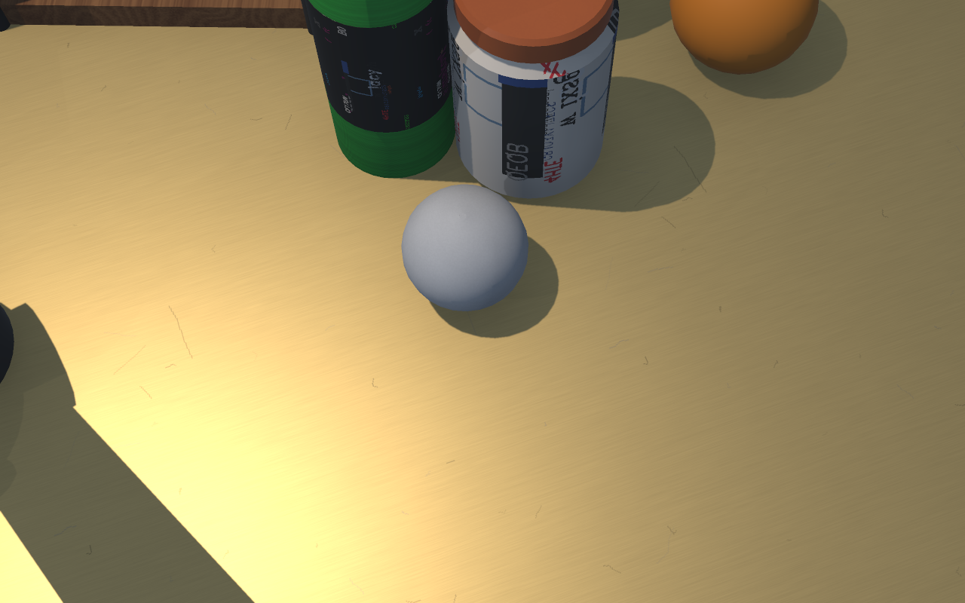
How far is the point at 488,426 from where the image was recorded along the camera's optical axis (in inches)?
20.81

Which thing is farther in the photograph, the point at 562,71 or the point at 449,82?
the point at 449,82

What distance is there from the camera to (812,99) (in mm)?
601

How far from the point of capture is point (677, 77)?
1.995 ft

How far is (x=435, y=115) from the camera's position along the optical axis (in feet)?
1.818

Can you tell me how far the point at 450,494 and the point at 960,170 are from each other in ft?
0.964

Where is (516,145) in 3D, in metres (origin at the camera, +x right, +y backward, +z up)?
(0.015, -0.532, 0.069)

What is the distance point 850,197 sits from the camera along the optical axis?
576 millimetres

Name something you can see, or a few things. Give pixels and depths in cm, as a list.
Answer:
- ball [464,247]: 50.7 cm

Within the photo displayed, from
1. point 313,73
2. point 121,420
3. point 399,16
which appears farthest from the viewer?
point 313,73

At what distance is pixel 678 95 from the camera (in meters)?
0.603

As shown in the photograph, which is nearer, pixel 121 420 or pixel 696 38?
pixel 121 420

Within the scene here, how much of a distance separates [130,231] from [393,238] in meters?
0.127

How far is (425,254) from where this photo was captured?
51.2 cm

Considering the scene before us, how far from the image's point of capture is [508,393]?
53.5cm

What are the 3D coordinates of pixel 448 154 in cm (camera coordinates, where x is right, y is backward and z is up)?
(-1.7, -59.1, 7.3)

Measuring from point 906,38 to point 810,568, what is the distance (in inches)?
11.22

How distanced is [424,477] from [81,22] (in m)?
0.309
